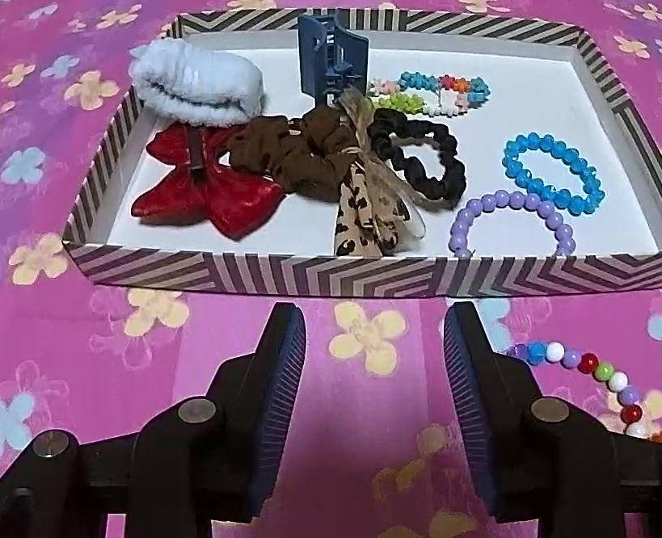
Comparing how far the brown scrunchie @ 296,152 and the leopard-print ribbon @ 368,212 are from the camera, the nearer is the leopard-print ribbon.
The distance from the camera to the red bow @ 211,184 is 26.3 centimetres.
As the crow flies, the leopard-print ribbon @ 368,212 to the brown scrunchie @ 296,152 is 6.7 centimetres.
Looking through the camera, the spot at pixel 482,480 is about 7.7 centimetres away.
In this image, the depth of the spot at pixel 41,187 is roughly 29.5 centimetres.
